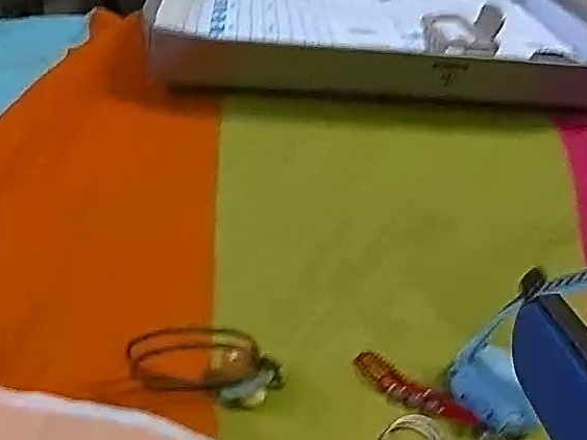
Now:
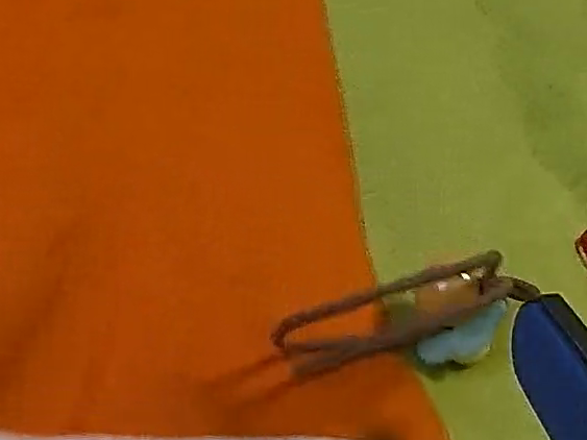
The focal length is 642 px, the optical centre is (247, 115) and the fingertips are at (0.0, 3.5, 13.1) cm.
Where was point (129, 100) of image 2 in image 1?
[89, 250]
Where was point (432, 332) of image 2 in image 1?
[228, 383]
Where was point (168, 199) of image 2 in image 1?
[99, 297]
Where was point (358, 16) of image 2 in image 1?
[235, 215]
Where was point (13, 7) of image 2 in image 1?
[37, 190]
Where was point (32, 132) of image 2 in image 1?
[36, 257]
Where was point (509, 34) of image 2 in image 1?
[340, 228]
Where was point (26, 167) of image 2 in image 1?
[30, 272]
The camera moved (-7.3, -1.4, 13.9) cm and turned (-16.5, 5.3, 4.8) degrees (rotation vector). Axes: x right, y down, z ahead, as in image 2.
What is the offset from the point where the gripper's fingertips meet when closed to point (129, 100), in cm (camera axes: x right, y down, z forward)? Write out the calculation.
In image 1: (89, 250)
Lens distortion: small
Corrected for the turn = (89, 250) rotated by (16.5, -5.3, -4.8) degrees = (33, 80)
Disparity in x = 33 - 129 = -96 px
Pixels from centre = 33 - 247 = -214 px
Depth = (focal length * move right - pixels from centre * move ahead) / disparity = (642 * (-7.3) - (-214) * 13.9) / (-96) = (-4686.6 - (-2974.6)) / (-96) = -1712 / (-96) = 17.8 cm
Right of the camera = (x - centre x) * depth / focal length = (129 - 247) * 17.8 / 642 = -3.3 cm
Down from the camera = (y - centre y) * depth / focal length = (100 - 115) * 17.8 / 642 = -0.4 cm
Offset = (right, down, depth) - fingertips = (-3.3, -0.4, 17.8) - (0.0, 3.5, 13.1) = (-3.3, -3.9, 4.7) cm
Between the fingers? no
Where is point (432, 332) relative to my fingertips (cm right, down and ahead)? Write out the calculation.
In image 1: (228, 383)
Lens distortion: large, but it mostly cancels out here
Corrected for the turn = (228, 383) rotated by (16.5, -5.3, -4.8) degrees = (185, 188)
Disparity in x = 185 - 432 = -247 px
Pixels from centre = 185 - 247 = -62 px
Depth = (focal length * move right - pixels from centre * move ahead) / disparity = (642 * (-7.3) - (-62) * 13.9) / (-247) = (-4686.6 - (-861.8)) / (-247) = -3824.8 / (-247) = 15.5 cm
Right of the camera ~ 4.8 cm
Down from the camera ~ 5.6 cm
Offset = (right, down, depth) - fingertips = (4.8, 5.6, 15.5) - (0.0, 3.5, 13.1) = (4.8, 2.1, 2.4) cm
Between the fingers? no
